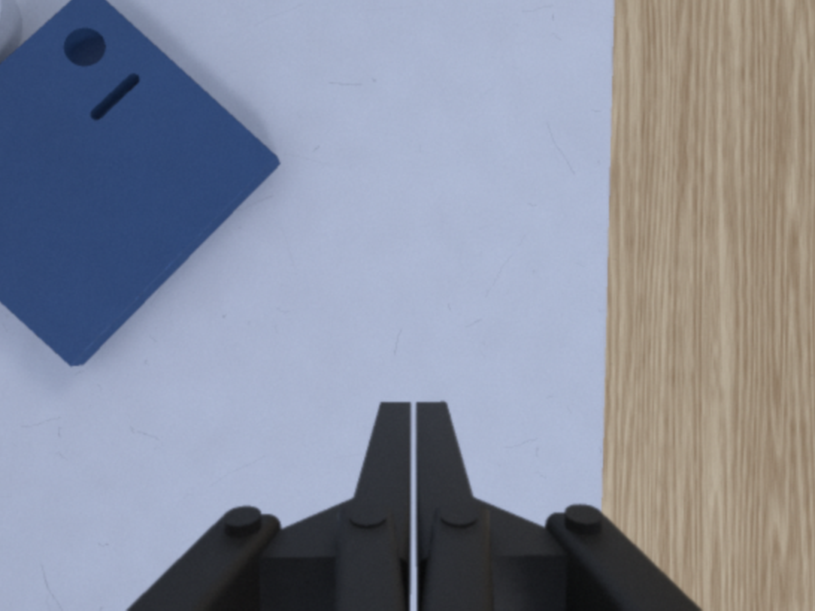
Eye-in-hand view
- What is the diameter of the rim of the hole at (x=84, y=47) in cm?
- Approx. 1.7 cm
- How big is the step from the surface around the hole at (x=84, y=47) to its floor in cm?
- Approx. 1.0 cm
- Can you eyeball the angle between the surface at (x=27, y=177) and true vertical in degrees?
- Approx. 90°
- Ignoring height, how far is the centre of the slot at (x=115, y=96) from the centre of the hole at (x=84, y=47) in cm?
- Approx. 2.5 cm
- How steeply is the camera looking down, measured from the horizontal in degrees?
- Approx. 85°
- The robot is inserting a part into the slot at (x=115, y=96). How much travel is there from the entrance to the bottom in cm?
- Approx. 0.9 cm
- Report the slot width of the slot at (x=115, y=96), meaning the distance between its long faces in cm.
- Approx. 0.5 cm
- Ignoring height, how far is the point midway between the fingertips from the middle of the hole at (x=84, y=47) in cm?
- Approx. 19.3 cm
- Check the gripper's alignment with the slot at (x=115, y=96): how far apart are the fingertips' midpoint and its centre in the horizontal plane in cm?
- Approx. 16.8 cm
